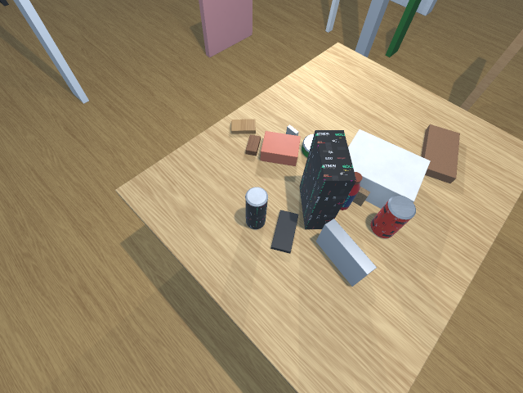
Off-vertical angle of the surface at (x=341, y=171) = 90 degrees
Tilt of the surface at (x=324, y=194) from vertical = 0 degrees
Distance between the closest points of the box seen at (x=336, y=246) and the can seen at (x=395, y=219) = 117 mm
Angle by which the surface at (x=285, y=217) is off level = 0 degrees
